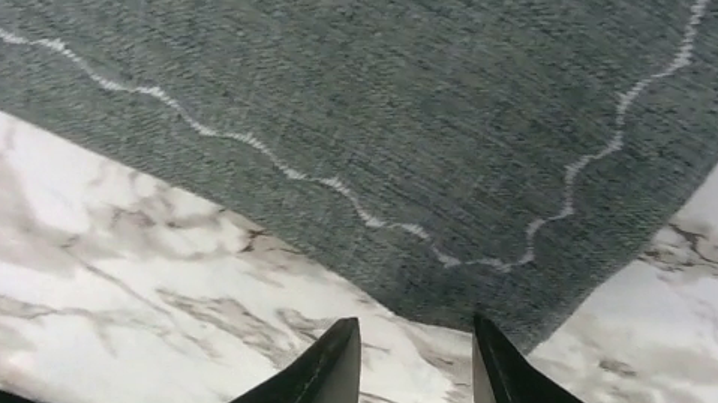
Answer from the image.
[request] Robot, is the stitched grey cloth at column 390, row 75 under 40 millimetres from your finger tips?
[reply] No
